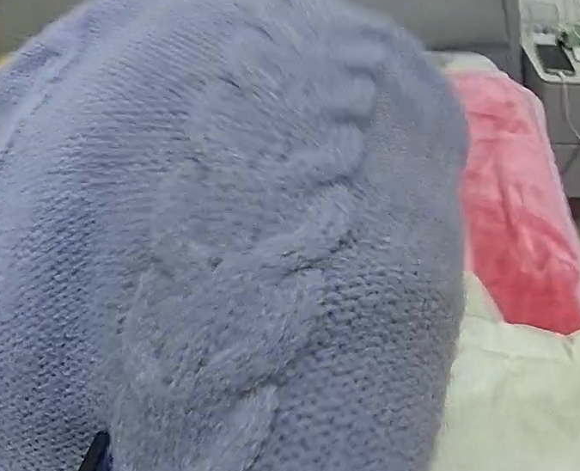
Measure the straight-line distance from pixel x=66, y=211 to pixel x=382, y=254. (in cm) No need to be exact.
6
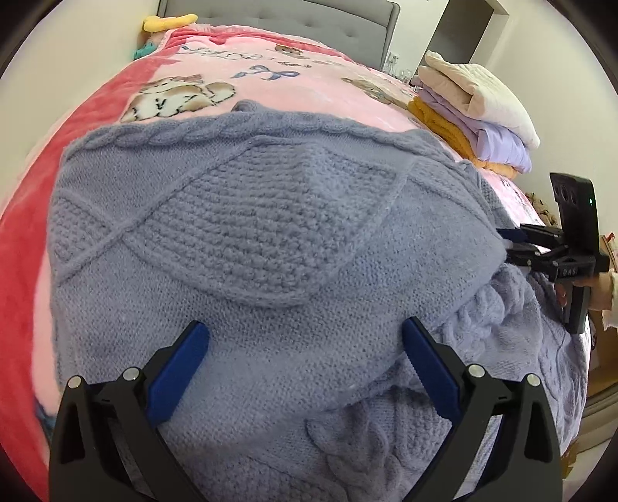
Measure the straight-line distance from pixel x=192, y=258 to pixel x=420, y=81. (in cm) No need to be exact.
65
